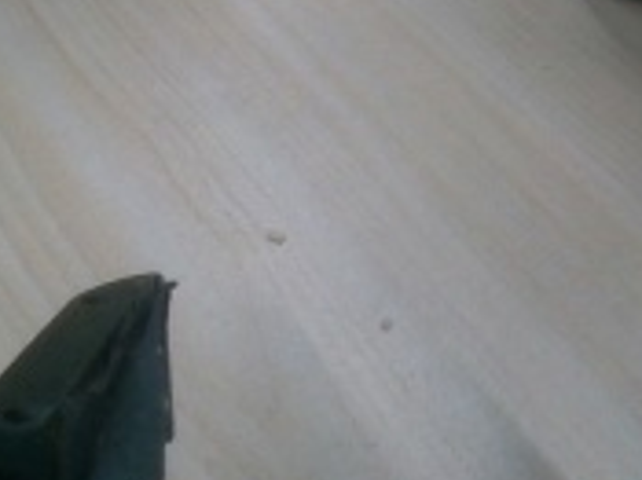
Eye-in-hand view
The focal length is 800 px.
Operator: Let me know whether the spot at (449, 408) is farther from the camera than 300 mm. Write 1 for yes and 0 for no.
Robot: 0
Operator: Please tell me the depth of the spot at (306, 393) as seen from the camera.
Robot: About 131 mm.
Operator: So how far away from us is the spot at (361, 42) in this picture?
Robot: About 172 mm.
Operator: What's the z-distance of the spot at (42, 320) from the camera?
Robot: About 137 mm.
Operator: What's the camera's distance to the spot at (552, 426)?
Robot: About 130 mm.
Operator: Tell me the distance between the camera and the spot at (607, 174).
Robot: About 156 mm.
Operator: From this vantage point, how far off is the spot at (309, 247)?
Robot: About 146 mm.
